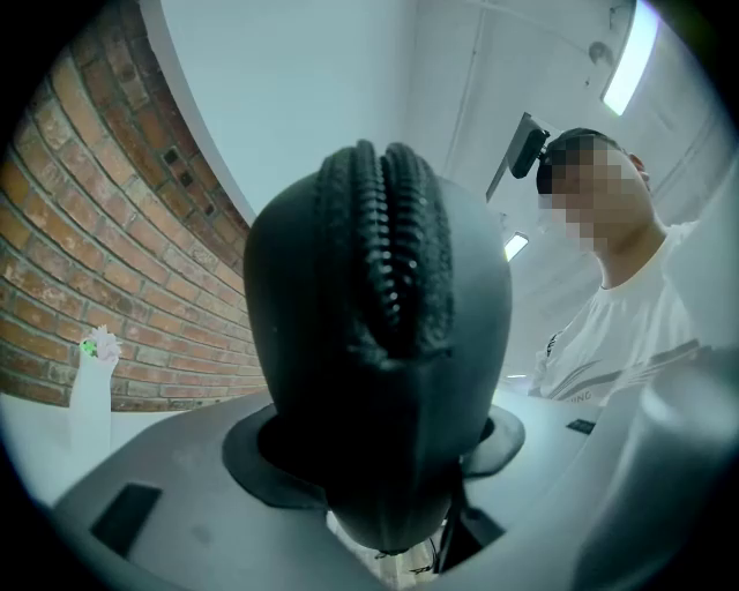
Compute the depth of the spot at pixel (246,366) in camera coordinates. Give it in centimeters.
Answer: Around 73.6 centimeters.
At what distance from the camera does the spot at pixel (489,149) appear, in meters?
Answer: Around 1.209 meters.
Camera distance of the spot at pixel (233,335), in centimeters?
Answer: Around 62.0 centimeters.
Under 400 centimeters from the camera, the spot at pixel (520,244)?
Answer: Yes.
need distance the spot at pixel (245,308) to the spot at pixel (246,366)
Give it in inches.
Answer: Around 12.9 inches.
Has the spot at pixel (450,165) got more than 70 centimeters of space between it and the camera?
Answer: Yes.
